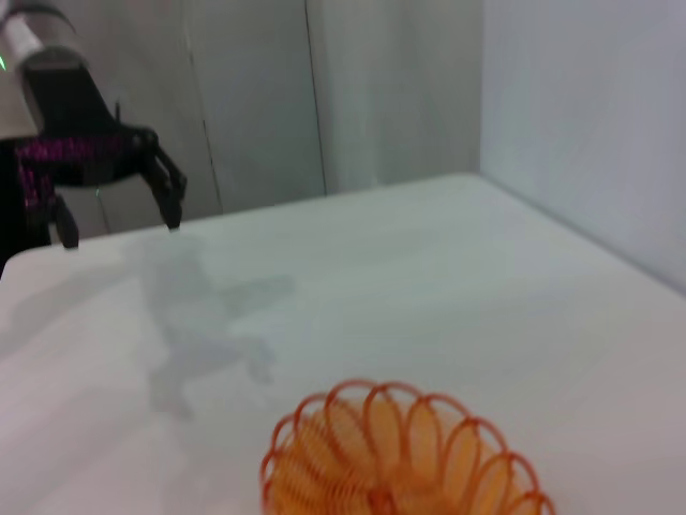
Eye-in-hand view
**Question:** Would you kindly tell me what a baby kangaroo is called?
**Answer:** A joey.

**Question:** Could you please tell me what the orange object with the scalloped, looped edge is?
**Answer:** It is a woven basket.

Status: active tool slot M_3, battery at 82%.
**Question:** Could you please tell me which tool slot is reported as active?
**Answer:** Tool slot M_3.

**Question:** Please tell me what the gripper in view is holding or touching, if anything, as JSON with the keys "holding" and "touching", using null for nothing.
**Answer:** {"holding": null, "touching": null}

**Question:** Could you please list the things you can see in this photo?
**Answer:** The photo shows a woven basket with a looped rim, a white table, pale walls or panels, and part of a robot arm with a dark gripper.

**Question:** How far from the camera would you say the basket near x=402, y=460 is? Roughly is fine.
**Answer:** 38 cm

